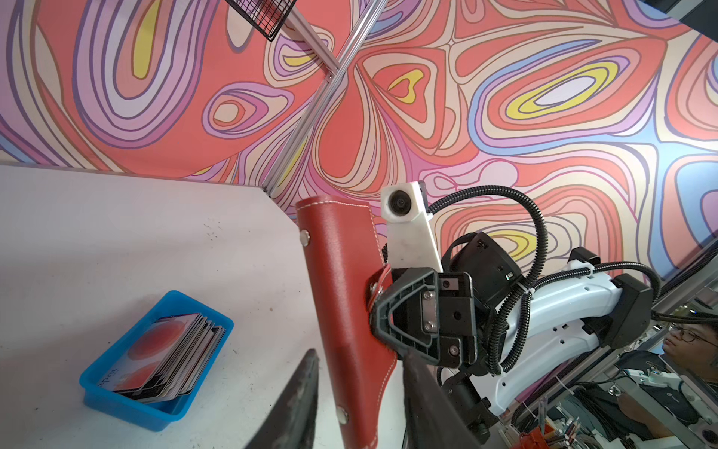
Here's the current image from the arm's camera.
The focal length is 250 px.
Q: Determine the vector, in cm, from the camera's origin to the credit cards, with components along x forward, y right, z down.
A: (27.7, -21.0, 13.4)
